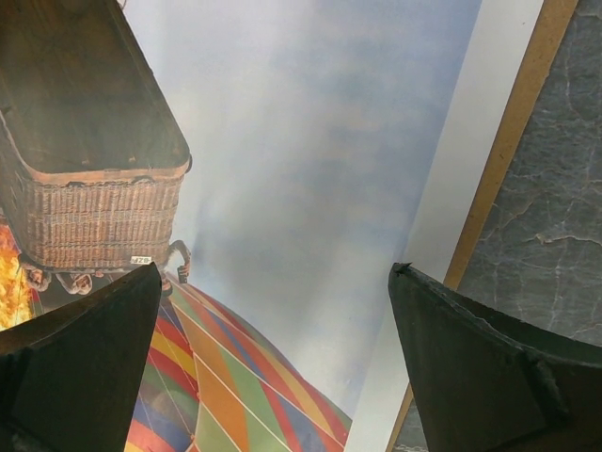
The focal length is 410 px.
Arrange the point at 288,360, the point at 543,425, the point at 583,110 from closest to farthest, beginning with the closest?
the point at 543,425 < the point at 583,110 < the point at 288,360

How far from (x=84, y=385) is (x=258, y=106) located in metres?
0.109

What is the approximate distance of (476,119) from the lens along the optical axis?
0.480 ft

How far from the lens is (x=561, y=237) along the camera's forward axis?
0.152m

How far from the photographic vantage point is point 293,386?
7.04 inches

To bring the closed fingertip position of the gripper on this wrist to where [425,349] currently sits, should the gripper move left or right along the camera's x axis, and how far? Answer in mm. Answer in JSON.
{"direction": "right", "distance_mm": 45}

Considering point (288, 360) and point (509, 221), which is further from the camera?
point (288, 360)

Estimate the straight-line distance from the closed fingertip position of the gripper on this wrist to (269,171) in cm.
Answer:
4.0

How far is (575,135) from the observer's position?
0.144 meters

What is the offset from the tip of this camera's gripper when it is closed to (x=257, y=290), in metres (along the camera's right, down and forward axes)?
(-0.009, 0.010, 0.022)

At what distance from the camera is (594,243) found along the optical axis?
0.494ft

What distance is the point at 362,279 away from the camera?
164 mm

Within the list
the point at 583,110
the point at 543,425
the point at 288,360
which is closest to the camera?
the point at 543,425

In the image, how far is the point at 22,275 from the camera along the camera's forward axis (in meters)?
0.184

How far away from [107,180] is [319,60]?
99 mm

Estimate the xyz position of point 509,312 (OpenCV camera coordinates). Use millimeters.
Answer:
(80, 33, 160)

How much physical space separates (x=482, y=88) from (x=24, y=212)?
19.4cm

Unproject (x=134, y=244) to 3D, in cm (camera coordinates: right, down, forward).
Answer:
(-7.3, 0.8, 17.3)

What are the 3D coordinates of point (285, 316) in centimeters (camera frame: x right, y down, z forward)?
(-0.7, 3.8, 17.2)

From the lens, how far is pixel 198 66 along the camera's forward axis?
0.153 m

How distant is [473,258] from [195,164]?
0.374ft

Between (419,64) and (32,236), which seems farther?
(32,236)

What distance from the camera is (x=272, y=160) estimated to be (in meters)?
0.158

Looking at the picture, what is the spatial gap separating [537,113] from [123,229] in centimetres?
16.5

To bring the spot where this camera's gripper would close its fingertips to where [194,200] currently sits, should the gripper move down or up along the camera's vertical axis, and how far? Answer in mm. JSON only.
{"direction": "up", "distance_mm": 28}

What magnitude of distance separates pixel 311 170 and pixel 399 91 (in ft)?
0.138
